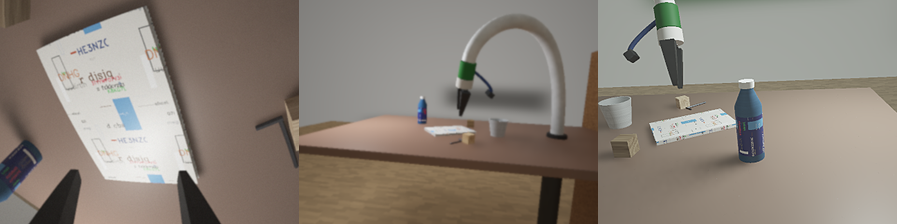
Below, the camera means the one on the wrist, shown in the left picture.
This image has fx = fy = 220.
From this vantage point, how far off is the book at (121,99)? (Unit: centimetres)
I'd say 23.1 centimetres.
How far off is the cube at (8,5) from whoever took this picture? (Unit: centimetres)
Around 18.0 centimetres.
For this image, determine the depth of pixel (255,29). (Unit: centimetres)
I'd estimate 15.7 centimetres.
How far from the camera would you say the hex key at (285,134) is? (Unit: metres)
It's roughly 0.195 metres from the lens.
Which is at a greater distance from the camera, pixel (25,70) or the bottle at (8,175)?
The bottle at (8,175) is the more distant one.
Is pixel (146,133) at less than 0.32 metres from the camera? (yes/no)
yes
